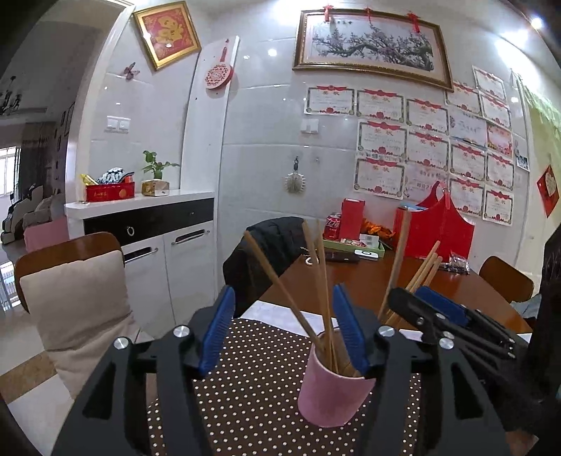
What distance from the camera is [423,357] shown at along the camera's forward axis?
6.0 cm

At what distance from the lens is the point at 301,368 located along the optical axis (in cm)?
28.3

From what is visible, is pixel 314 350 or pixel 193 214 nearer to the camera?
pixel 314 350

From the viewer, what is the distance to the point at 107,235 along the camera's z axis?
56.9 centimetres

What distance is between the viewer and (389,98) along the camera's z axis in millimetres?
909

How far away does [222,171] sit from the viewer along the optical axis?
1.34 m

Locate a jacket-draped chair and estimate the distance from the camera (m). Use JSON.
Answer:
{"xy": [270, 245], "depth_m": 0.747}

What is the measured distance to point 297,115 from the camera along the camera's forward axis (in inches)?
43.53

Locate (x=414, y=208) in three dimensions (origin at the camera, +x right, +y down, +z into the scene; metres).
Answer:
(0.629, -0.126, 0.886)

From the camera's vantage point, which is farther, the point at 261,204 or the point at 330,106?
the point at 261,204

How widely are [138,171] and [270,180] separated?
2.698ft

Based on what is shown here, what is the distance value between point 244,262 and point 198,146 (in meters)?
1.09

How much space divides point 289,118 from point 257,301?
1.06m

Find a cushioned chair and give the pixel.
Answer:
[73, 298]

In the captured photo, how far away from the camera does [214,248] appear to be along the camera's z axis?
144.7 cm

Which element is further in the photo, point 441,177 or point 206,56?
point 206,56

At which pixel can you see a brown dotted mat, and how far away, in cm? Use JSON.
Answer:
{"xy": [252, 386], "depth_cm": 24.1}

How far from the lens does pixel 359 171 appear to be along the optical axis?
106.5 cm

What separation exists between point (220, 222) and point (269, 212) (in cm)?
37.6

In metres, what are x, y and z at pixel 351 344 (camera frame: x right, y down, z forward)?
(0.029, 0.047, 0.081)

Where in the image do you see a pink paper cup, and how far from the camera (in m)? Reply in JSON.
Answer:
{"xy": [333, 396], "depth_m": 0.165}
